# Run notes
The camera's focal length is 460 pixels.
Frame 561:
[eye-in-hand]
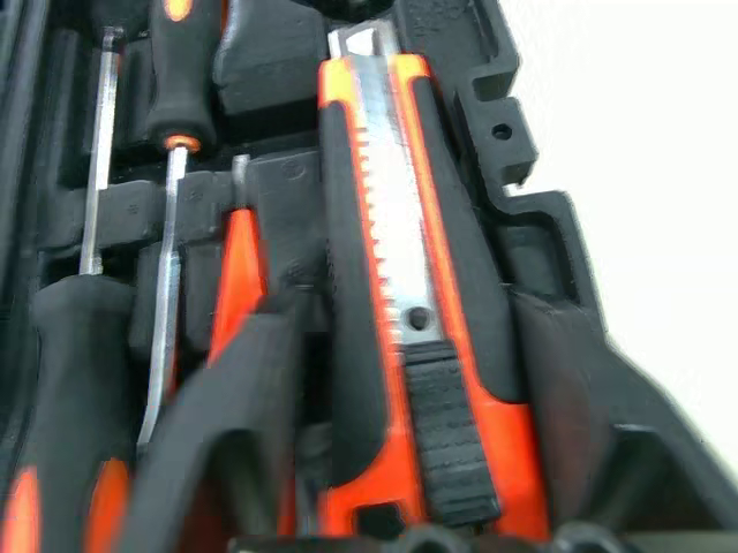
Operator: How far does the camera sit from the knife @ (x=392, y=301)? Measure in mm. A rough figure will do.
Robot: Approximately 97 mm.
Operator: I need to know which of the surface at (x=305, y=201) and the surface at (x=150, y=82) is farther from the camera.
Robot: The surface at (x=150, y=82).
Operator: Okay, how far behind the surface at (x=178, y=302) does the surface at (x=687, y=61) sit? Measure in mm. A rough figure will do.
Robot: Approximately 31 mm.
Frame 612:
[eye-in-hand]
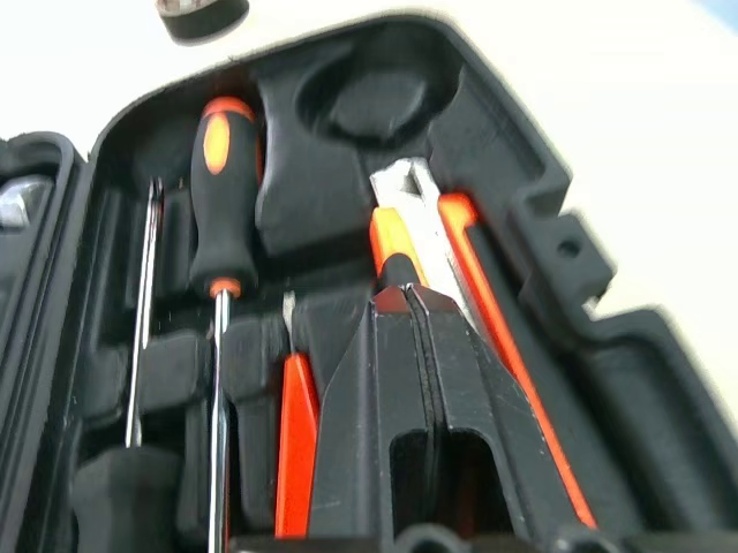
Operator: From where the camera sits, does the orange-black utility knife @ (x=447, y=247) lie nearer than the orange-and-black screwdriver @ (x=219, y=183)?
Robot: Yes.
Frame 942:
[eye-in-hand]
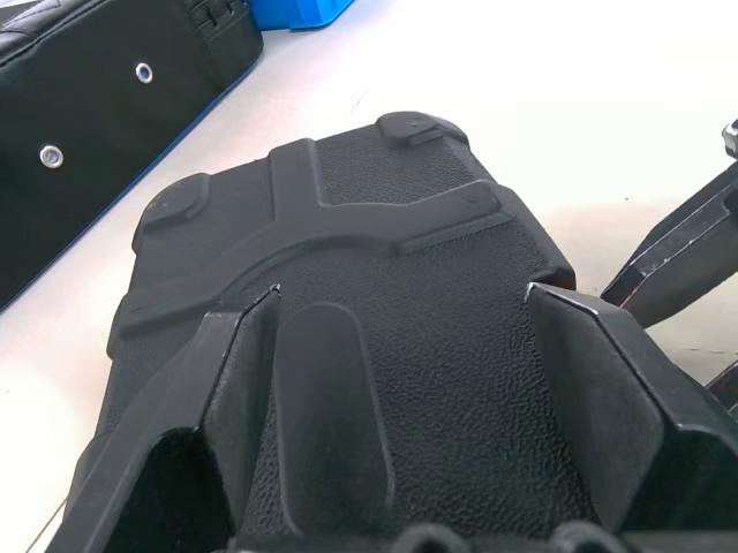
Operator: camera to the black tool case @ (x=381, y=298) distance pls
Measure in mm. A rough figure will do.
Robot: Approximately 125 mm.
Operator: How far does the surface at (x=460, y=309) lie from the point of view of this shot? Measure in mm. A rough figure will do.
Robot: Approximately 116 mm.
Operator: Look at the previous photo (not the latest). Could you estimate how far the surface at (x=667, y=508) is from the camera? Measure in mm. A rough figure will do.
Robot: Approximately 79 mm.
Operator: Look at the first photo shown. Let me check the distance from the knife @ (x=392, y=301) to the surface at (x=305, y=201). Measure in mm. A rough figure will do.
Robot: Approximately 38 mm.
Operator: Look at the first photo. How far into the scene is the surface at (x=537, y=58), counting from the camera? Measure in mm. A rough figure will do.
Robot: Approximately 154 mm.
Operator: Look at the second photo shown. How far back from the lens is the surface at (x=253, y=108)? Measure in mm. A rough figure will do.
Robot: Approximately 174 mm.
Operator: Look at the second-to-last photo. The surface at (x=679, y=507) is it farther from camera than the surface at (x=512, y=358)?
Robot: No.
